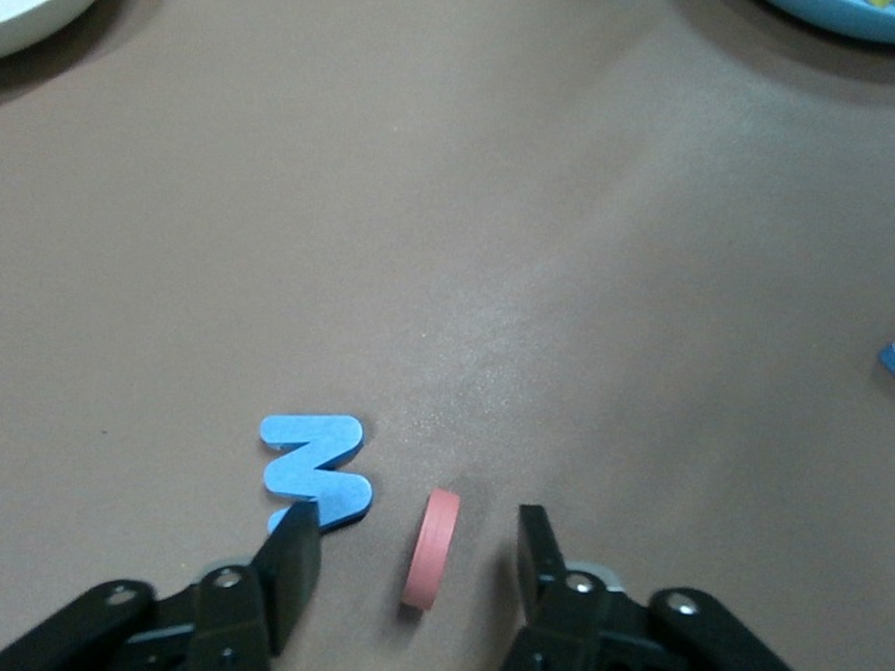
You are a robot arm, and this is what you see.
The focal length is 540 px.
For the blue zigzag letter near (316, 473) to line up with the gripper, a person would need to move it in this view to the right.
Gripper direction (vertical, image) to get away from the blue zigzag letter near (316, 473): down.
